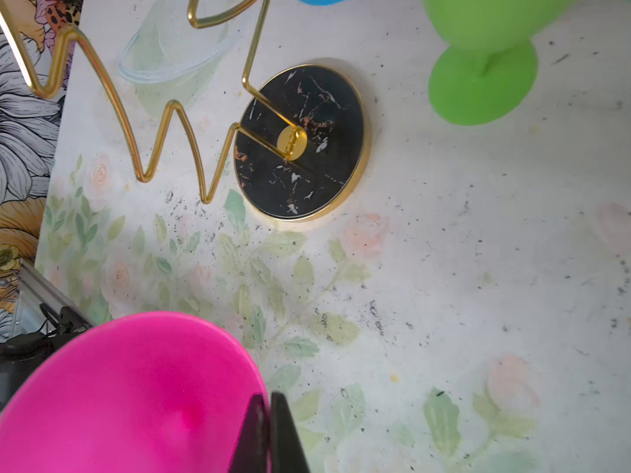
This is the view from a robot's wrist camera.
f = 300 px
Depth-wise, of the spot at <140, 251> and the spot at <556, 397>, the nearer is the spot at <556, 397>.
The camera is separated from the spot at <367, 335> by 0.299 meters.
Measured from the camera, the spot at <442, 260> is 0.280 meters away.
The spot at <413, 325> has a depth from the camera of 0.285 meters.
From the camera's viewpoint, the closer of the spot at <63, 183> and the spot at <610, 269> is the spot at <610, 269>.
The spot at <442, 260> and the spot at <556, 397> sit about 0.118 meters from each other.
